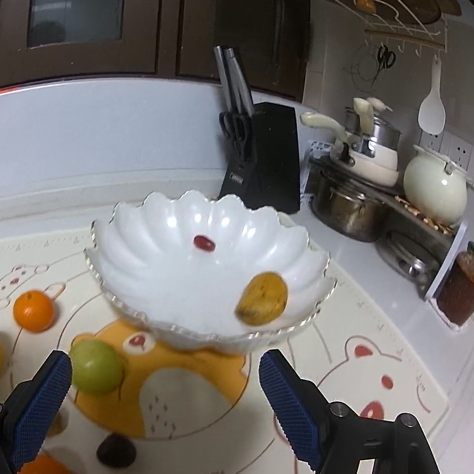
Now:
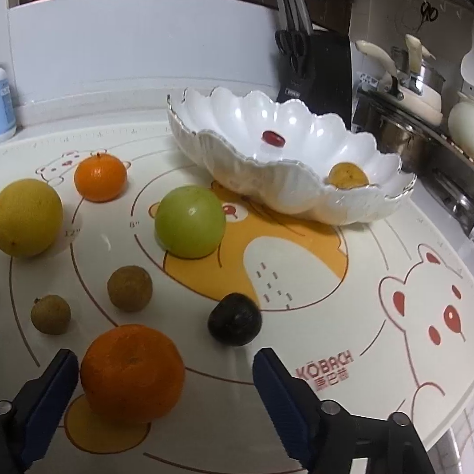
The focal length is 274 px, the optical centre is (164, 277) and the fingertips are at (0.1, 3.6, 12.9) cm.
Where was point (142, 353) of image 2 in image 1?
out of view
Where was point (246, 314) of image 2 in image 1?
[120, 451]
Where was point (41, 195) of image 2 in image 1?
out of view
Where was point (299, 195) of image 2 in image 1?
[187, 343]
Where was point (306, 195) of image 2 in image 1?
[194, 343]
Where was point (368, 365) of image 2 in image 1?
out of view
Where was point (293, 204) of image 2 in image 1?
[186, 346]
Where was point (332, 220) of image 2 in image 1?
[232, 352]
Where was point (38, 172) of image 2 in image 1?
out of view
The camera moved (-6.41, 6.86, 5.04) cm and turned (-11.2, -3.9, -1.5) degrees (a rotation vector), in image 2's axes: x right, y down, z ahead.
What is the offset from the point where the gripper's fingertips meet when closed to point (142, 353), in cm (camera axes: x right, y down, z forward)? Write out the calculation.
In image 1: out of view, so can't triangulate
Depth by eye ≈ 10.6 cm
Right of the camera = (x - centre x) * depth / focal length = (142 - 164) * 10.6 / 274 = -0.9 cm
Down from the camera = (y - centre y) * depth / focal length = (353 - 277) * 10.6 / 274 = 2.9 cm
From the fingertips = (right, down, depth) - fingertips = (-0.9, 2.9, 10.6) - (0.1, 3.6, 12.9) = (-1.0, -0.7, -2.3) cm
Between the fingers? maybe
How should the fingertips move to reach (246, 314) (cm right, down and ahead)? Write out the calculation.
In image 1: (120, 451)
Lens distortion: too large to triangulate
Depth by eye ≈ 13.5 cm
Right of the camera ≈ 4.2 cm
Down from the camera ≈ 1.9 cm
From the fingertips = (right, down, depth) - fingertips = (4.2, 1.9, 13.5) - (0.1, 3.6, 12.9) = (4.1, -1.7, 0.6) cm
Between the fingers? maybe
